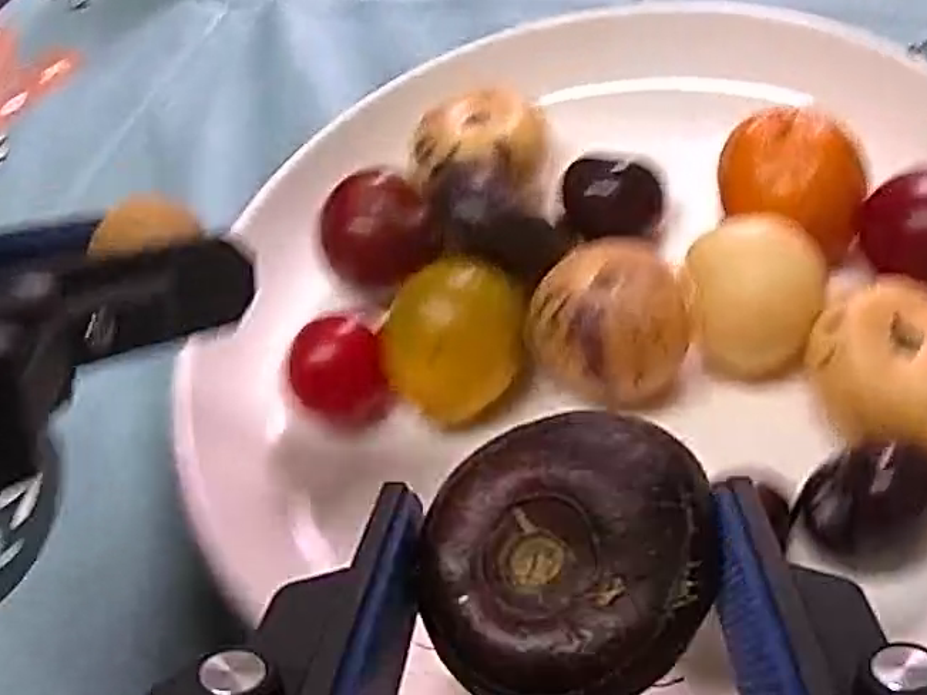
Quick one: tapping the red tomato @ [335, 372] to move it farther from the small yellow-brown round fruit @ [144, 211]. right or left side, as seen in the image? left
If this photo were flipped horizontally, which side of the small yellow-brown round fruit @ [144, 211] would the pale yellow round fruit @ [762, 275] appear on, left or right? left
